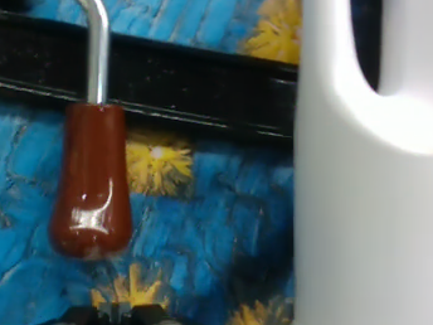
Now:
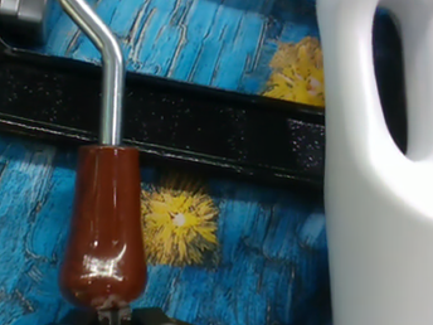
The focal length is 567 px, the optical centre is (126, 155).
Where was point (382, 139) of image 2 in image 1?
[352, 73]
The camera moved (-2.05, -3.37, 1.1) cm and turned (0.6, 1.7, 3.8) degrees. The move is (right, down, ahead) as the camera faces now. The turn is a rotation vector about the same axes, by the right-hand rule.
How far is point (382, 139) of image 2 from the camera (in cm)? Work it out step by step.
Match in image 1: (352, 73)
Lens distortion: small
Corrected for the turn = (352, 73) rotated by (-0.6, -1.7, -3.8) degrees = (327, 66)
Disparity in y = 66 − 139 = -73 px
Pixels from centre = 66 − 155 = -89 px
Depth = (focal length × move down − pixels from centre × move ahead) / disparity = (567 × (-3.37) − (-89) × 1.1) / (-73) = (-1910.79 − (-97.9)) / (-73) = -1812.89 / (-73) = 24.8 cm
